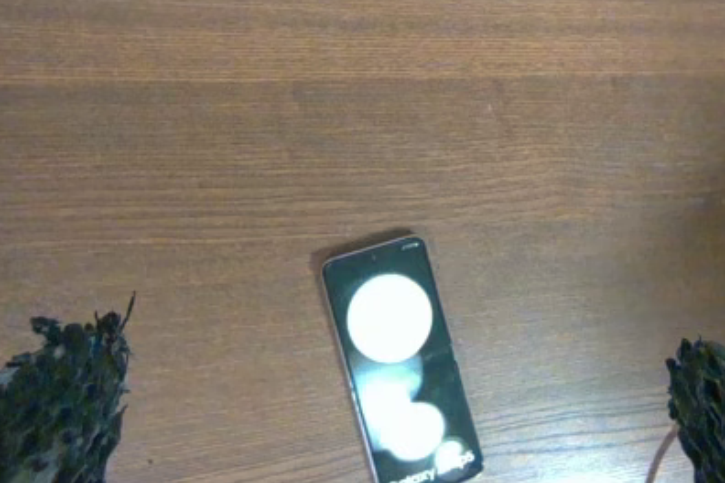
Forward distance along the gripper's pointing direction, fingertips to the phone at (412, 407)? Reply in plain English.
205 millimetres forward.
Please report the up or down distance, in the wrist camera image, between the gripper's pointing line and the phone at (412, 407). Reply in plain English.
Shift 243 millimetres down to line up.
